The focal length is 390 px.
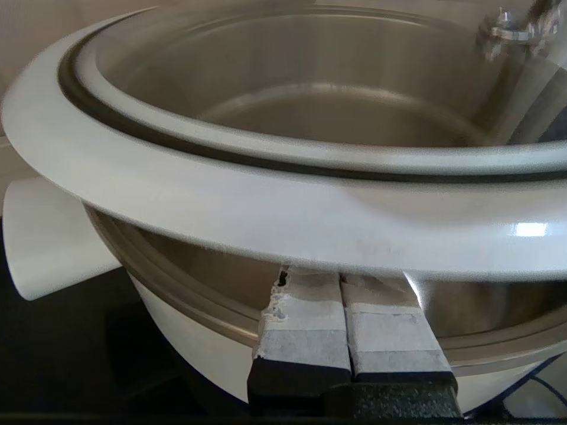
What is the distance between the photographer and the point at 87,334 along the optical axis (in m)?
0.256

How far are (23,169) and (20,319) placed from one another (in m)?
0.168

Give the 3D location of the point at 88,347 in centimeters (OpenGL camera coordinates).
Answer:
(-12.6, -8.7, -25.0)

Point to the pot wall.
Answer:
(198, 347)

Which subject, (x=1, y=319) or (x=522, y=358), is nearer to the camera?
(x=522, y=358)

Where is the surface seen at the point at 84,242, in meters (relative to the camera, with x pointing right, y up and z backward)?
(-0.098, -0.015, -0.192)

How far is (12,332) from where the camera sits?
258mm

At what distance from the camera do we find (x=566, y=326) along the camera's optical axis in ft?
0.428

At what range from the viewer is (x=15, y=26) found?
12.12 inches

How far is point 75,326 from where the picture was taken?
260mm

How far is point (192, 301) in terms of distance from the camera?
14.6cm

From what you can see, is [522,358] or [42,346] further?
[42,346]

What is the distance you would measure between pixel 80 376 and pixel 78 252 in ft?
0.318

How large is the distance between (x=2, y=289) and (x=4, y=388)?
0.077m

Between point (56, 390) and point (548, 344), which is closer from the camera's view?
point (548, 344)

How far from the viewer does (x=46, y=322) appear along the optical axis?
0.859ft

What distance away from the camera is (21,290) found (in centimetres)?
18.5

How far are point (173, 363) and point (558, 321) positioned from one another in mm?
208
